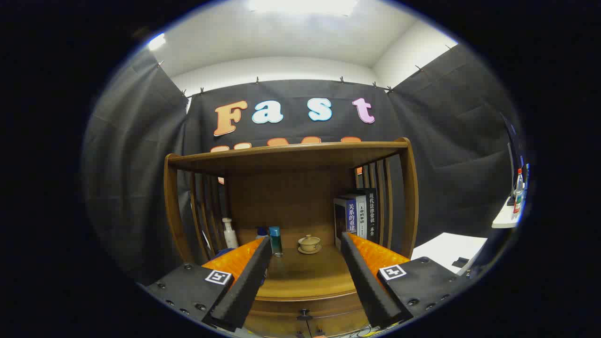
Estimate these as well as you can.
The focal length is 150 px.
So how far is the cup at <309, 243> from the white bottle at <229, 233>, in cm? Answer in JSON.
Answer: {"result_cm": 30.4}
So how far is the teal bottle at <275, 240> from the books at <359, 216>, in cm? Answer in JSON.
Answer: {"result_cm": 31.9}
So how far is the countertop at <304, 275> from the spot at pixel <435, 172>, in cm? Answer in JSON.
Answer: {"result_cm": 124.4}
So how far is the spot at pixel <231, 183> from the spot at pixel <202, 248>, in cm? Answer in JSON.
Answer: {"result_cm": 36.0}
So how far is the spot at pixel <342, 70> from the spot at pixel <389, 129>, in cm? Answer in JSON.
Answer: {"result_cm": 113.6}
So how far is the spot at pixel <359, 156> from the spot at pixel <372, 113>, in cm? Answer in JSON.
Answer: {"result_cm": 115.1}
